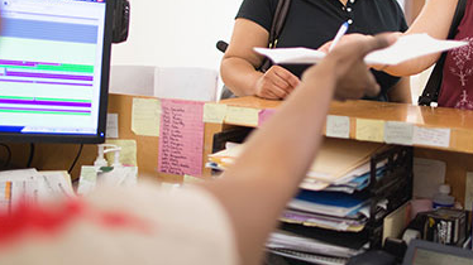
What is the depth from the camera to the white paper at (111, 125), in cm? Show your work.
Edges: (112, 112), (112, 138)
Real size across the view ≈ 6.3 cm
Size in pixels = 138 − 112 = 26 px
Focal length ≈ 550 px
Distance = focal length × real size ÷ size in pixels = 550 × 6.3 ÷ 26 = 133.3 cm
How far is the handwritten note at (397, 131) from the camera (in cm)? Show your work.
Edges: (384, 133), (413, 133)
Real size across the view ≈ 4.9 cm
Size in pixels = 413 − 384 = 29 px
Distance = focal length × real size ÷ size in pixels = 550 × 4.9 ÷ 29 = 92.9 cm
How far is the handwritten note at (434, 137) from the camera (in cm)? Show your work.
Edges: (413, 135), (450, 138)
Real size across the view ≈ 6.0 cm
Size in pixels = √((450 − 413)² + (138 − 135)²) = 37 px
Distance = focal length × real size ÷ size in pixels = 550 × 6.0 ÷ 37 = 89.2 cm
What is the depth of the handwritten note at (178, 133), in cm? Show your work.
Edges: (183, 100), (180, 176)
Real size across the view ≈ 17.2 cm
Size in pixels = √((183 − 180)² + (176 − 100)²) = 76 px
Distance = focal length × real size ÷ size in pixels = 550 × 17.2 ÷ 76 = 124.5 cm
